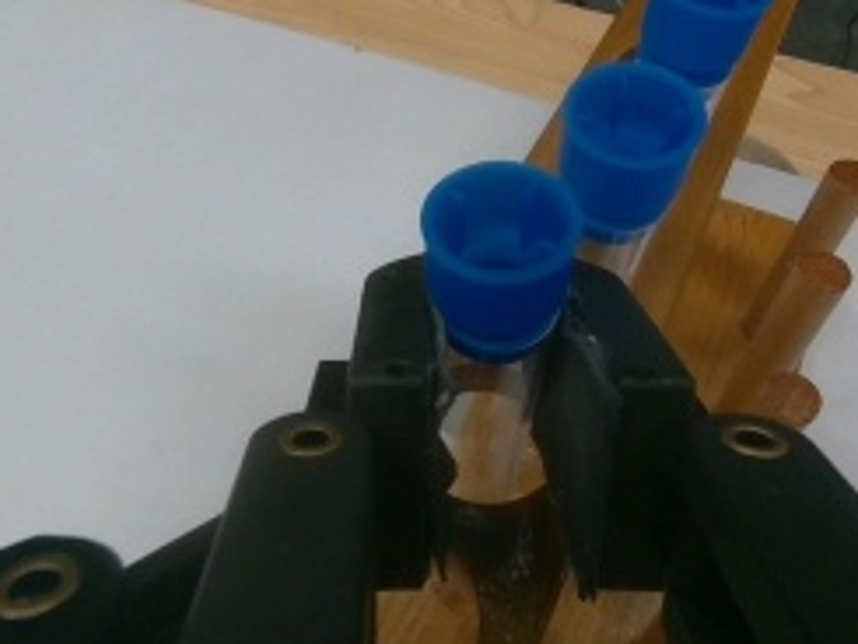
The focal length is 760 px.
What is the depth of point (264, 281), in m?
0.238
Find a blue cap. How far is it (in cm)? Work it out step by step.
Position in the image: (499, 208)
Edge pixels: (500, 162), (500, 362)
Size in the image = 362 - 162 = 200 px
Physical size ~ 2.0 cm
Distance = focal length * physical size / size in the image = 760 * 2.0 / 200 = 7.6 cm
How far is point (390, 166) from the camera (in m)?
0.268
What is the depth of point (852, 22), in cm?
137.4
